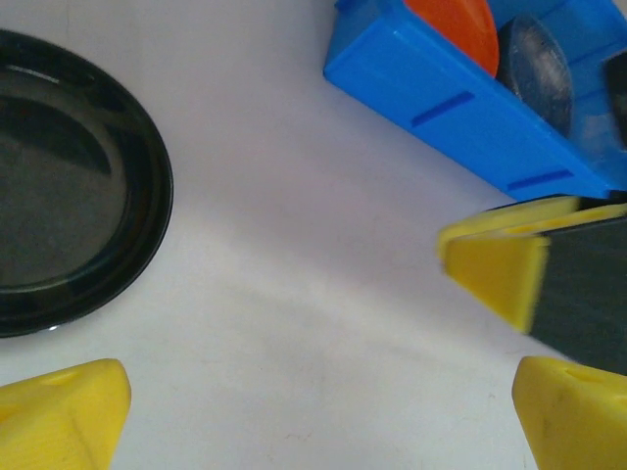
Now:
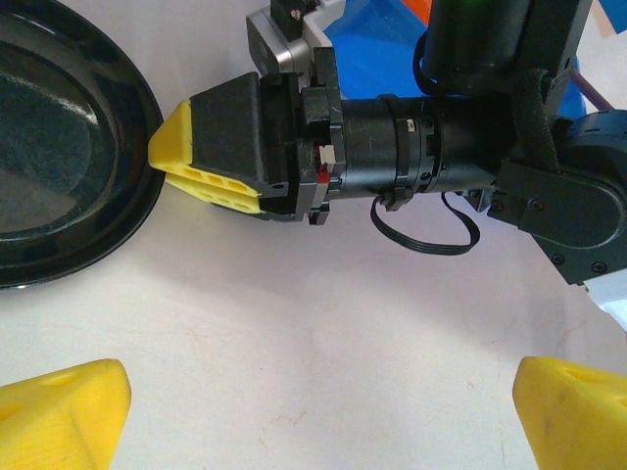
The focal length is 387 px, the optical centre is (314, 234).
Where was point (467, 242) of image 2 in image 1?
hidden
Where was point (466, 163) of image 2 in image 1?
moved
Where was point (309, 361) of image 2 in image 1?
[318, 380]
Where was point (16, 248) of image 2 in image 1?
[40, 297]
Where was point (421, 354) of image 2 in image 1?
[437, 368]
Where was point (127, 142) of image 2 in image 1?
[138, 186]
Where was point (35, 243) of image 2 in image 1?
[57, 291]
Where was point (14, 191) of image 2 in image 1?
[37, 244]
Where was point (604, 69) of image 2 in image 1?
out of view
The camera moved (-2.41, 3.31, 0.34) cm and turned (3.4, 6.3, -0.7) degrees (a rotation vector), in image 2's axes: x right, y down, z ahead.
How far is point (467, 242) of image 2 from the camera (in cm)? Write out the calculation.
Same point in image 1: hidden, so can't triangulate
Depth ≈ 41.4 cm
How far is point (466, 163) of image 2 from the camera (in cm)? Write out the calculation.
Same point in image 1: it moved, so can't triangulate
Depth ≈ 19.5 cm
